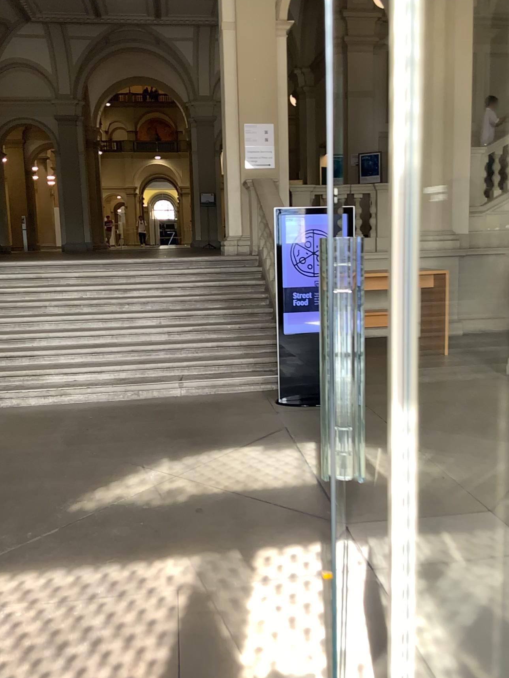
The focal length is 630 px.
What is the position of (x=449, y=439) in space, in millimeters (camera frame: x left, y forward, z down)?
(-1448, 4677, 744)

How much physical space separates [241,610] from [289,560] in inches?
18.1

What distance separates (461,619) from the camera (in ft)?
8.33

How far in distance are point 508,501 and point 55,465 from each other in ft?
9.57

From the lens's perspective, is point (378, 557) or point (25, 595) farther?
point (378, 557)

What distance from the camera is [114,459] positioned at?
4456 millimetres

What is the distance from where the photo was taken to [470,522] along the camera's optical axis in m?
3.36

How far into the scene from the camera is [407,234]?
1.59m

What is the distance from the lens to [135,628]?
2543 mm

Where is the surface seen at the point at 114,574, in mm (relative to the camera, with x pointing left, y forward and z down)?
(647, 2953, 1093)

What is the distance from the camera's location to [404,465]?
166cm

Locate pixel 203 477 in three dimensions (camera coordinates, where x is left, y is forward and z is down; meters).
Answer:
(0.33, 4.12, 0.90)

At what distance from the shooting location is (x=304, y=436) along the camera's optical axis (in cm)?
494

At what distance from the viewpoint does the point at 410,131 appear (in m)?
1.59

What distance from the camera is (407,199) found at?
1598 mm

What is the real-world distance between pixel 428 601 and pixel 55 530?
77.2 inches

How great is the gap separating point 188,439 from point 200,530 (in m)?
1.53

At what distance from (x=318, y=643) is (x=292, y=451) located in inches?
86.6

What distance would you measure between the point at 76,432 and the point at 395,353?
3.91 metres
